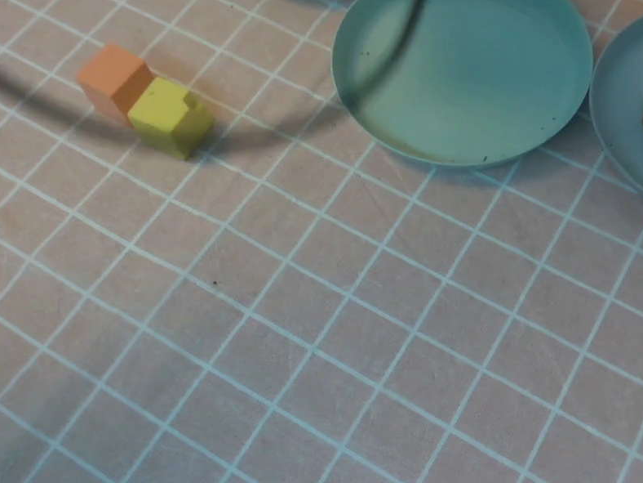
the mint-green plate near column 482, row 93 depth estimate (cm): 53.5
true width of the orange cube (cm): 4.1
